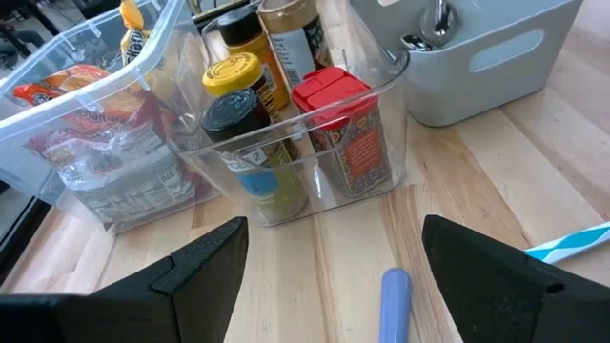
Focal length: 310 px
<question>What is the vector from the point where the gripper's fingertips close together to the purple handle? Camera axes: x right, y up, z backward. Unit: metres.</question>
<answer>[0.043, -0.060, -0.076]</answer>
